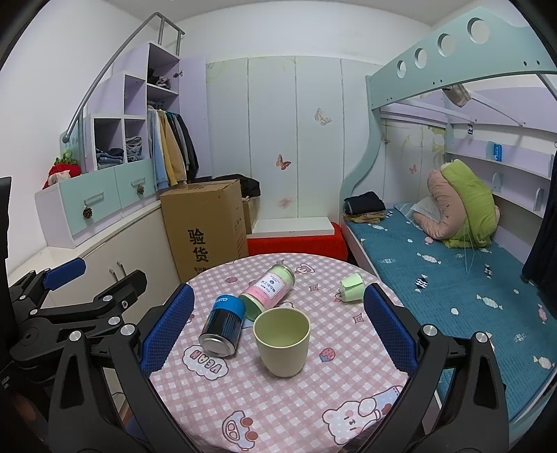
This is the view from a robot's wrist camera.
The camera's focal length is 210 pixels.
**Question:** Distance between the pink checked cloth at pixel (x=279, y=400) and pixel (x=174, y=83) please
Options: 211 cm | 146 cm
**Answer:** 211 cm

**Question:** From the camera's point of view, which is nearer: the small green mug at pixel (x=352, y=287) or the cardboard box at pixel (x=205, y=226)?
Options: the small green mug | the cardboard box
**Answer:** the small green mug

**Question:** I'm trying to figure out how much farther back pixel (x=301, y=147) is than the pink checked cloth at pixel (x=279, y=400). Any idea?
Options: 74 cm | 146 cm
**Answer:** 146 cm

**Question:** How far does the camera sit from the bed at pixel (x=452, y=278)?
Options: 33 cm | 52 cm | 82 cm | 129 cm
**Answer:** 82 cm

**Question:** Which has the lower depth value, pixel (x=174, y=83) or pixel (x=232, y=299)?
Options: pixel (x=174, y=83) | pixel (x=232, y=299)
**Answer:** pixel (x=232, y=299)

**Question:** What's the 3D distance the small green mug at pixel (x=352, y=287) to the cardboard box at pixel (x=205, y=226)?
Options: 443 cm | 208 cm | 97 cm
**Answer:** 97 cm

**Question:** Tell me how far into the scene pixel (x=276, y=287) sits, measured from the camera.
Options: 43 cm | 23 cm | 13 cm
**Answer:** 43 cm

